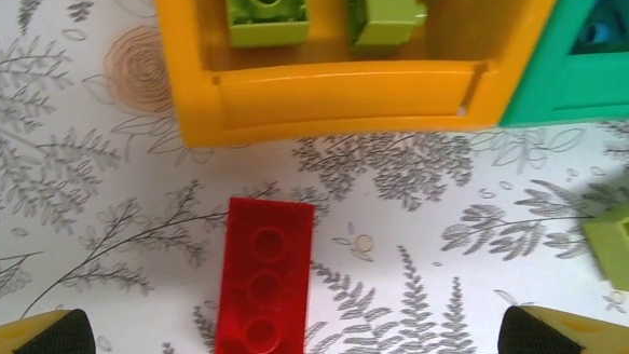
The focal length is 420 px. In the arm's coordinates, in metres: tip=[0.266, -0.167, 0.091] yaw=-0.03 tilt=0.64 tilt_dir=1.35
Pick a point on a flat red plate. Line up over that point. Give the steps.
Flat red plate: pixel (262, 287)
Where the gripper would land: (271, 298)
Offset right in the picture ≈ -0.003 m
Offset up in the picture ≈ 0.004 m
Picture right, in the arm's axes = (cos(yaw), sin(yaw)) = (cos(-0.03), sin(-0.03)) = (1.000, -0.030)
Picture up, in the arm's axes = (-sin(yaw), cos(yaw)) = (0.030, 1.000)
Move = offset right × picture right + offset up × picture up = -0.003 × (1.000, -0.030) + 0.004 × (0.030, 1.000) = (-0.003, 0.004) m
Target = tip + move = (0.266, -0.167) + (-0.003, 0.004) = (0.263, -0.163) m
Length of the move = √((-0.003)² + 0.004²) = 0.005 m
Already lined up (within 0.02 m)? 0.005 < 0.02, so yes
